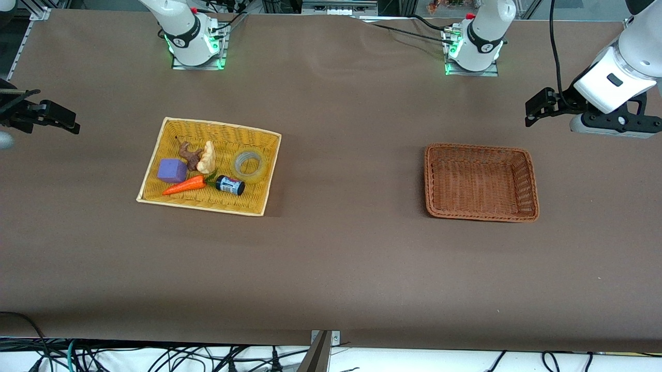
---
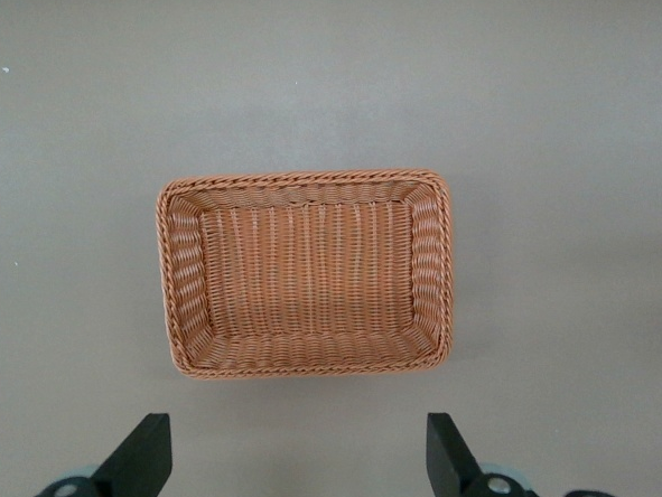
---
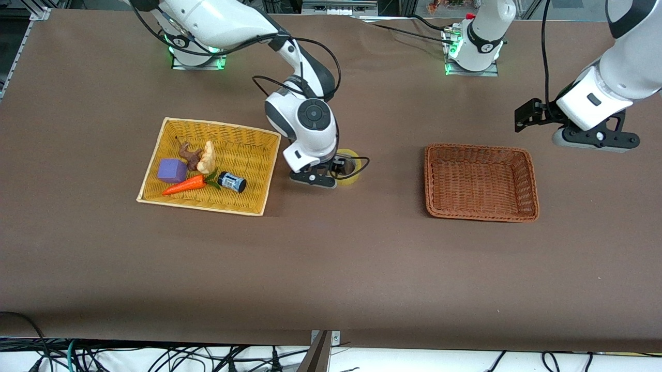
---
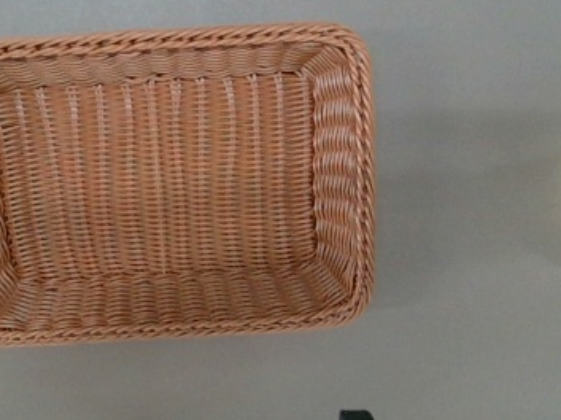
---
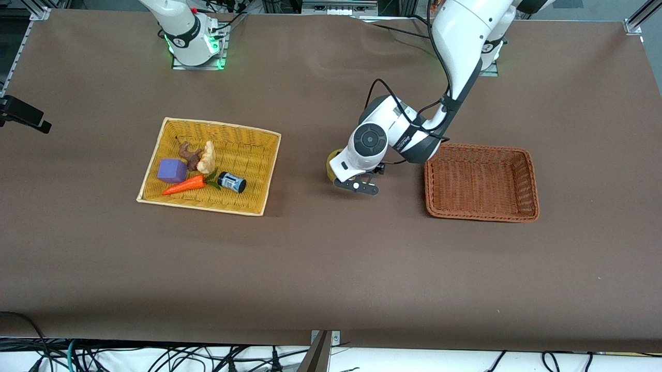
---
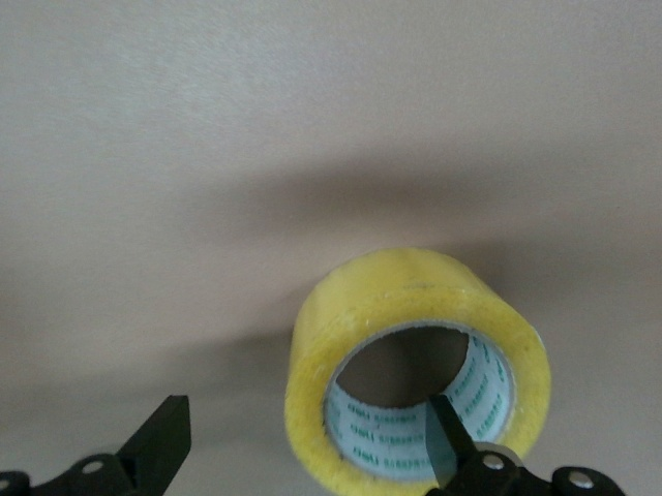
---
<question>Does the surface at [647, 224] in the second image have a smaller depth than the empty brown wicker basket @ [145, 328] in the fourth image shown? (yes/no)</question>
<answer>No</answer>
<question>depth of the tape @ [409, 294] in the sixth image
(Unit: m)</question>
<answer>0.143 metres</answer>
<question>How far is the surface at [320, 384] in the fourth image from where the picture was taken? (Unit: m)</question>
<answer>0.599 metres</answer>
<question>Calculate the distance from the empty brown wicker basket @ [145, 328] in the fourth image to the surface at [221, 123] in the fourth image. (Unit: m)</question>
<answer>0.183 metres</answer>
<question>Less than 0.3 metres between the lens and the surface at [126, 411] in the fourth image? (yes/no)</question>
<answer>No</answer>
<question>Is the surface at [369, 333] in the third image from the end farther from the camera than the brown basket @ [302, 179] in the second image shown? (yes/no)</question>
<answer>Yes</answer>
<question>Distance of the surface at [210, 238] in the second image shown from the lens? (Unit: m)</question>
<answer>0.561 metres</answer>
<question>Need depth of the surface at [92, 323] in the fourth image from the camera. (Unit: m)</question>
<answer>0.499 metres</answer>
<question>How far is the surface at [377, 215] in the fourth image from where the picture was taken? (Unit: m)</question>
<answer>0.569 metres</answer>
